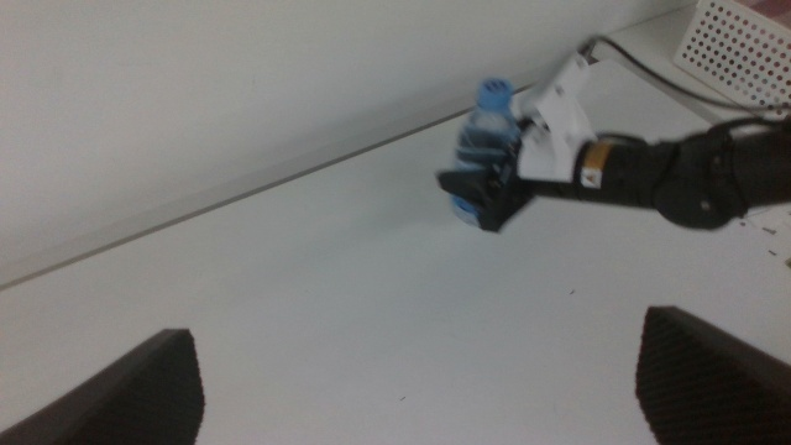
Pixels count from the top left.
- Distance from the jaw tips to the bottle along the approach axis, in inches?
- ~16.8 inches
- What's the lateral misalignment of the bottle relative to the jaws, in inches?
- right: 3.4 inches
